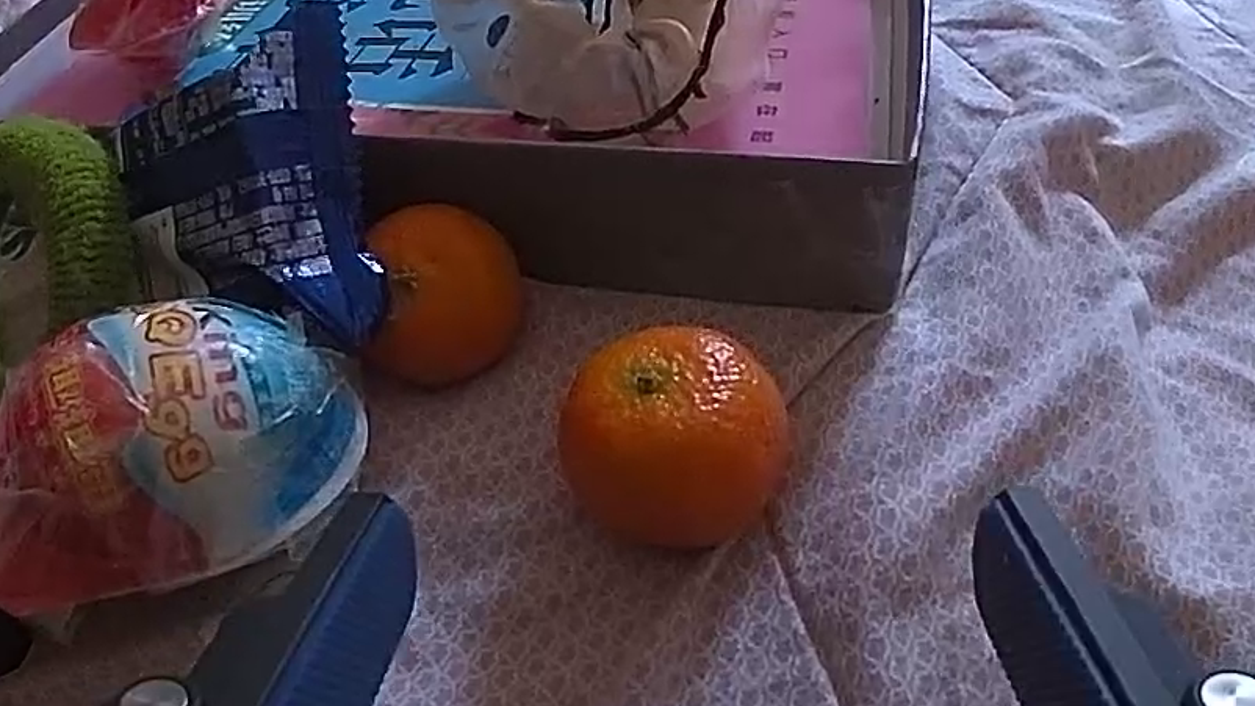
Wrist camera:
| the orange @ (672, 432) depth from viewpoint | 15.3 cm. |
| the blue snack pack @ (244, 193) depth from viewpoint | 16.9 cm. |
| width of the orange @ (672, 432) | 3.9 cm. |
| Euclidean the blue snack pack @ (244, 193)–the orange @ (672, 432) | 9.3 cm. |
